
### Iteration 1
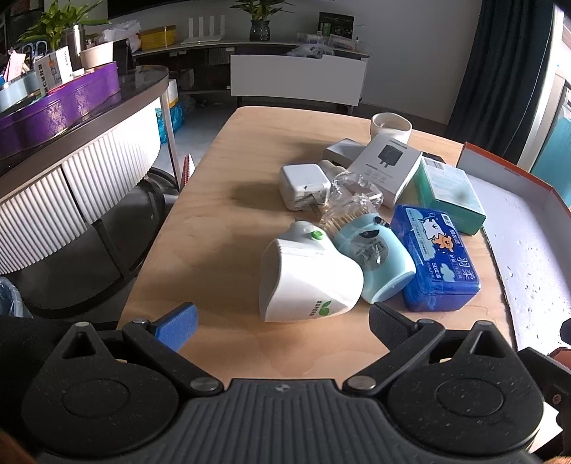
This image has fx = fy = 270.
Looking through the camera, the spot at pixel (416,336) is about 3.2 inches away.
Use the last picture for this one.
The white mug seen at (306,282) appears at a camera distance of 5.2 inches.

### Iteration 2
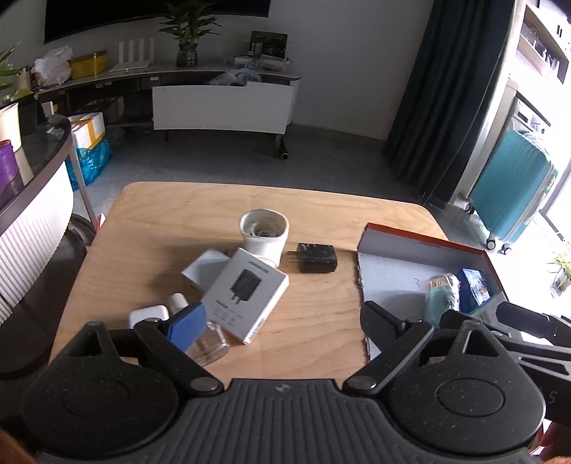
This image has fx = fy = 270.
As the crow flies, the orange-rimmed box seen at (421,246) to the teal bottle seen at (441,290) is 3.6 inches.
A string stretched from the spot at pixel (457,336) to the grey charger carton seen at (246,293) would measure 7.5 inches.

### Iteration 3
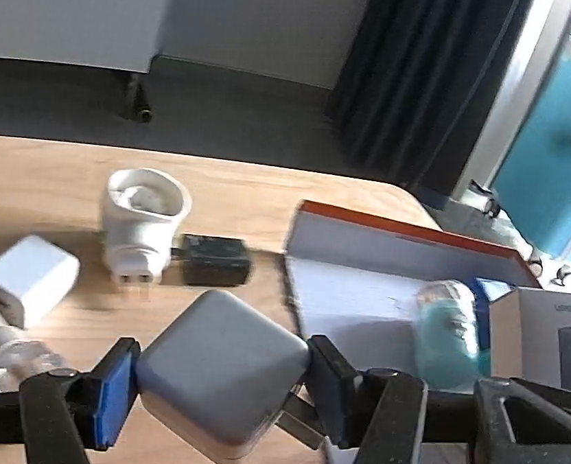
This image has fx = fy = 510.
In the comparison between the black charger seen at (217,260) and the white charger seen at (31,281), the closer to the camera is the white charger.
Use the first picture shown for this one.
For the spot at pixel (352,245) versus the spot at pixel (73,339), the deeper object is the spot at pixel (352,245).
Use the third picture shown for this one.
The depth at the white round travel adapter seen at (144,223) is 12.0 inches.
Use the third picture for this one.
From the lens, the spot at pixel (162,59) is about 63.4 inches away.
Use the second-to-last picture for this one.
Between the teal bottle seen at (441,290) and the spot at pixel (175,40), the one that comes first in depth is the teal bottle seen at (441,290).
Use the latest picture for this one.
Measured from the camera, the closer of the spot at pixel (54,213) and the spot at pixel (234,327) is the spot at pixel (234,327).
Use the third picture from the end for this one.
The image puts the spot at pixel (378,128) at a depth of 11.4 inches.
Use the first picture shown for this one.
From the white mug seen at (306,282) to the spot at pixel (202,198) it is 6.4 inches.
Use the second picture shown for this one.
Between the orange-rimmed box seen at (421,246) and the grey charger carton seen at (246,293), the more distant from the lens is the orange-rimmed box.
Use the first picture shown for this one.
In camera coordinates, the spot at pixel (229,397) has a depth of 2.2 inches.
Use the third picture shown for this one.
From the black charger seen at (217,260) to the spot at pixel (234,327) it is 8.1 inches.
